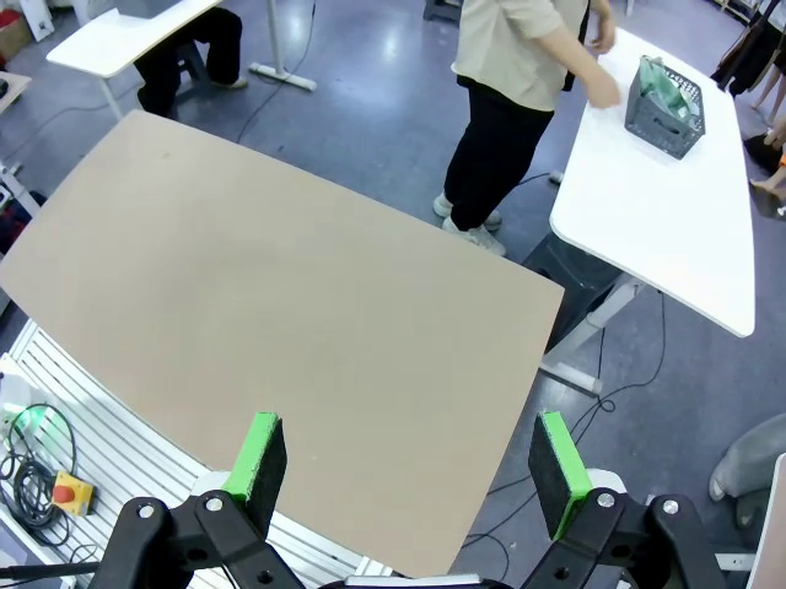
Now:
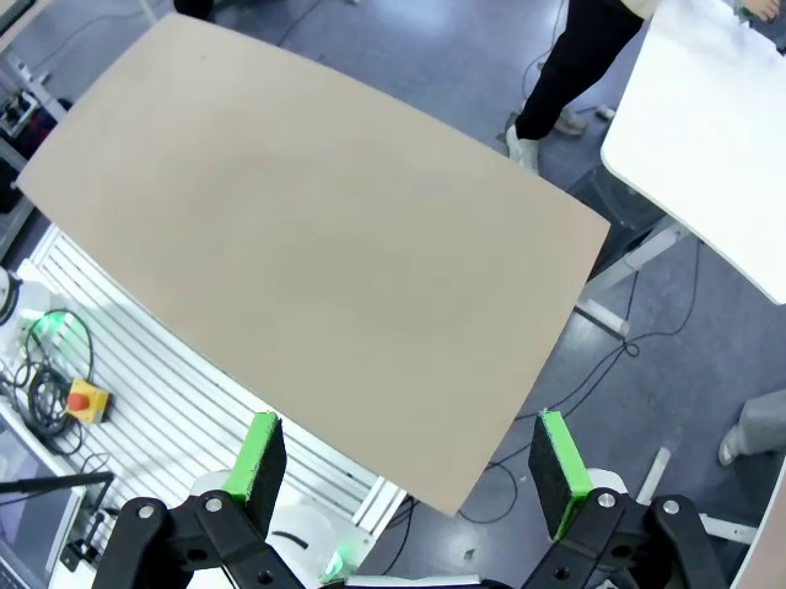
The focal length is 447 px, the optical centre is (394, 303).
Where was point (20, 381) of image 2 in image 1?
[5, 472]
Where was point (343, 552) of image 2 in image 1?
out of view
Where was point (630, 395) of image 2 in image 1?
[611, 450]
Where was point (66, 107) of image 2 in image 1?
[40, 201]
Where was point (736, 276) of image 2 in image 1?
[703, 317]
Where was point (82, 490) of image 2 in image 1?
[72, 579]
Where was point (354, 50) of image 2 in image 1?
[312, 140]
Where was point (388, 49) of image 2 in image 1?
[344, 136]
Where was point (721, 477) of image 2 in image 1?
[713, 514]
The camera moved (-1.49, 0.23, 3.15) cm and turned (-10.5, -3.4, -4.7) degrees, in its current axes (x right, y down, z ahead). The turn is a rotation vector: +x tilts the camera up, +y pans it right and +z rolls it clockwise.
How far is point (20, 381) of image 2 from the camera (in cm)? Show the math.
In image 1: (5, 472)
Lens distortion: too large to triangulate
Depth by eye ≈ 75.9 cm
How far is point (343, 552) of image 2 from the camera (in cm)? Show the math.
In image 1: out of view, so can't triangulate
Depth by eye ≈ 71.8 cm
